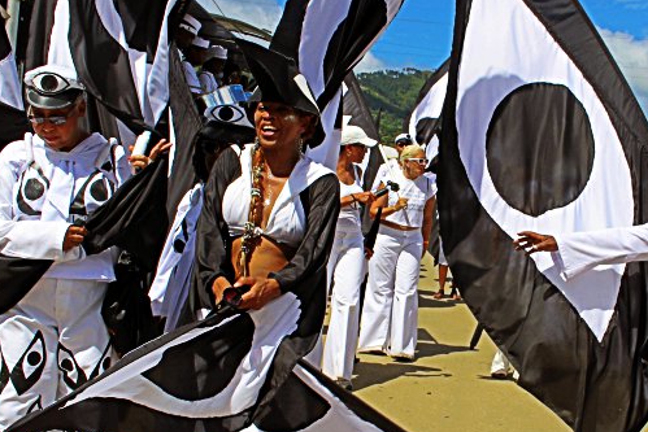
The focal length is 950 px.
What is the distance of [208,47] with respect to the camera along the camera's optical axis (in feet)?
36.5

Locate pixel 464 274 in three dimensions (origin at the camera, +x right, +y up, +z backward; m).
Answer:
(0.72, -0.30, -4.88)

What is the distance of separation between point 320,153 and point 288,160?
0.64m

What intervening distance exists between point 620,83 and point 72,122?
2681 millimetres

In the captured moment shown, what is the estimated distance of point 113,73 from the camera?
480cm

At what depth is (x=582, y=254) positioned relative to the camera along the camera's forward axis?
434 centimetres

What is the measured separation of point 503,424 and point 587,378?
2.35m

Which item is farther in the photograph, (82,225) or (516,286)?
(516,286)

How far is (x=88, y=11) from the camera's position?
4965mm

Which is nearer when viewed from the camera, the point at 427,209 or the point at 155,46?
the point at 155,46

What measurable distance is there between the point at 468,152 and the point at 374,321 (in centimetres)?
458

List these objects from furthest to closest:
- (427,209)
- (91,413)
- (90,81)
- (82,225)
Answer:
(427,209) > (90,81) > (82,225) > (91,413)

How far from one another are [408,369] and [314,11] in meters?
4.86

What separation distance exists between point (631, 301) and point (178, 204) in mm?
2266

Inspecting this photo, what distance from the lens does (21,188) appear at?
13.4ft

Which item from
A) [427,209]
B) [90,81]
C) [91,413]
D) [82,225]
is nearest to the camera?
[91,413]

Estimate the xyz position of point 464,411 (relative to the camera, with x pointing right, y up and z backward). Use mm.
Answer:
(1061, -1489, -7133)

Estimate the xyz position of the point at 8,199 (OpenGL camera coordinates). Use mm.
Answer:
(-1273, 66, -4073)

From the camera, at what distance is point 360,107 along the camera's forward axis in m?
10.6

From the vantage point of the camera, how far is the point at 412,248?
9318 millimetres

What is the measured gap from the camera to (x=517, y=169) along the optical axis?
4914 mm

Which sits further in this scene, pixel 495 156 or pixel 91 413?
pixel 495 156

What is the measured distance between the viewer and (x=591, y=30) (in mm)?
4890
